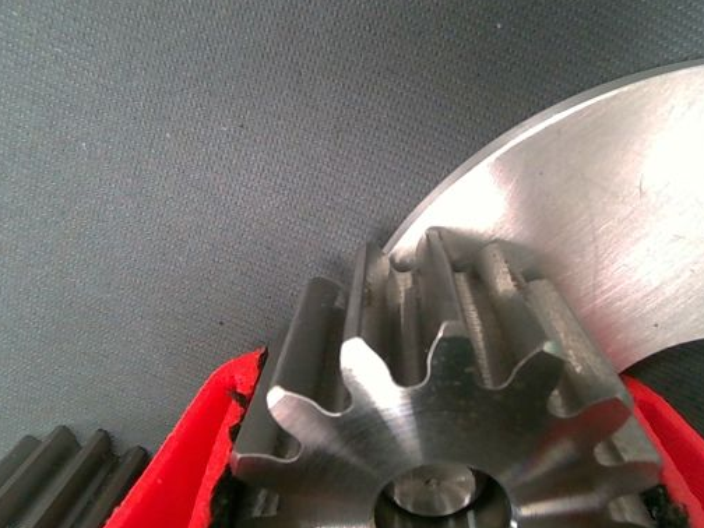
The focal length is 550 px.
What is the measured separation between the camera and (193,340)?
10.4 cm

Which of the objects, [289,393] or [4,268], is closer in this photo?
[289,393]

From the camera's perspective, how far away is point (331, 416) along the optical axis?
6.3 centimetres

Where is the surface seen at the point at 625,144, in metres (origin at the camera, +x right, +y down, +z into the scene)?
(0.041, -0.018, 0.080)

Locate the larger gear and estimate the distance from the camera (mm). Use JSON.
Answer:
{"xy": [443, 394], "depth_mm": 61}

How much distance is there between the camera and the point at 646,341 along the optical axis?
3.62 inches

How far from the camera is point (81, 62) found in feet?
0.283

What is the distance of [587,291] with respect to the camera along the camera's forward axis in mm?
88

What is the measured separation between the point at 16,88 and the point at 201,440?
64 millimetres

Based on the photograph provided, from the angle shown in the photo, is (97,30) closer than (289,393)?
No

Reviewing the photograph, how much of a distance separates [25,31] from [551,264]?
3.57 inches

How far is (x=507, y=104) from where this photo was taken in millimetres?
80

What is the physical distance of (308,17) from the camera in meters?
0.080

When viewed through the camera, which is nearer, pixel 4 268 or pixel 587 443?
pixel 587 443

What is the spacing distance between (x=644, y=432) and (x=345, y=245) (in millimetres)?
52

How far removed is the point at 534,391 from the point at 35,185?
87 mm

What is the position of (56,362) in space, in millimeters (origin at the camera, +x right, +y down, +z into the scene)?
(-58, 19, 110)

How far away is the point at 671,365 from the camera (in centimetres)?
9.1
